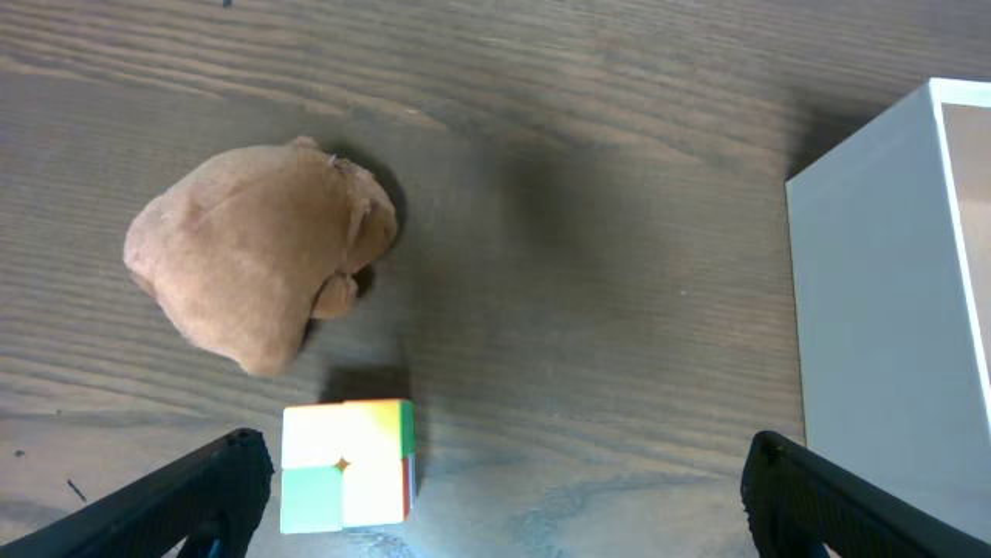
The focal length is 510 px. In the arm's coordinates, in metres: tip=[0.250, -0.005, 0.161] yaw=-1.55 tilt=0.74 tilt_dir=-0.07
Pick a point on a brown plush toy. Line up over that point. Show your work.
Brown plush toy: pixel (250, 242)
Where the gripper would land: (471, 436)
Offset right in the picture ≈ -0.090 m
Offset up in the picture ≈ 0.073 m
Picture right, in the arm's axes = (cos(yaw), sin(yaw)) = (cos(-1.55), sin(-1.55)) = (0.021, -1.000)
Picture up, in the arm's axes = (-sin(yaw), cos(yaw)) = (1.000, 0.021)
Move = offset right × picture right + offset up × picture up = -0.090 × (0.021, -1.000) + 0.073 × (1.000, 0.021) = (0.071, 0.092) m
New position = tip + move = (0.250, -0.005) + (0.071, 0.092) = (0.321, 0.087) m
Distance to move = √(0.071² + 0.092²) = 0.116 m
Already lined up (within 0.02 m)? 0.116 ≥ 0.02, so no
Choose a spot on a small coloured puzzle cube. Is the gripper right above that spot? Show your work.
Small coloured puzzle cube: pixel (349, 473)
Where the gripper would land: (471, 436)
Offset right in the picture ≈ -0.050 m
Offset up in the picture ≈ -0.014 m
Picture right, in the arm's axes = (cos(yaw), sin(yaw)) = (cos(-1.55), sin(-1.55)) = (0.021, -1.000)
Picture up, in the arm's axes = (-sin(yaw), cos(yaw)) = (1.000, 0.021)
Move = offset right × picture right + offset up × picture up = -0.050 × (0.021, -1.000) + (-0.014) × (1.000, 0.021) = (-0.015, 0.050) m
New position = tip + move = (0.250, -0.005) + (-0.015, 0.050) = (0.235, 0.045) m
Distance to move = √((-0.015)² + 0.050²) = 0.052 m
Lined up (within 0.02 m)? 0.052 ≥ 0.02, so no
